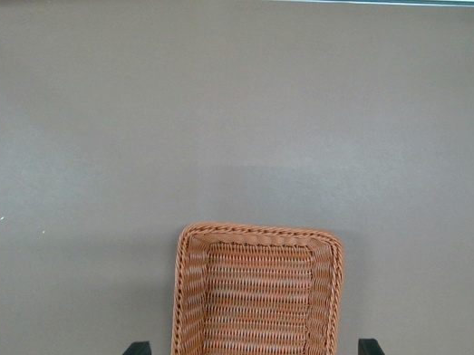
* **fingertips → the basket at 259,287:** 41.3 cm
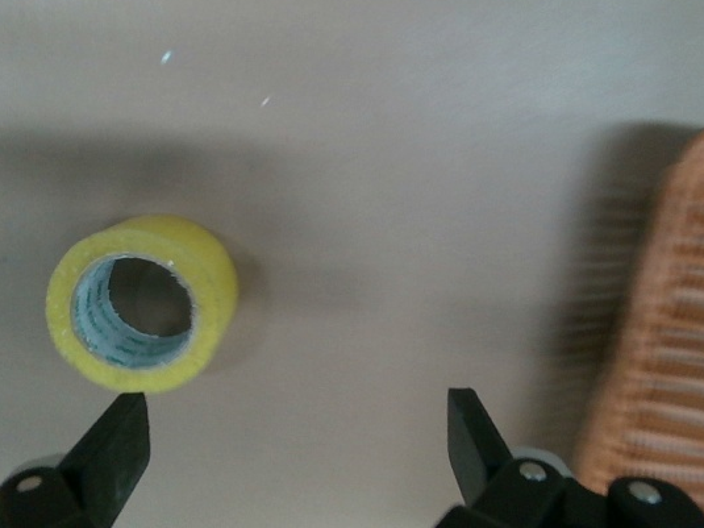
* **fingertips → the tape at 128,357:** 20.3 cm
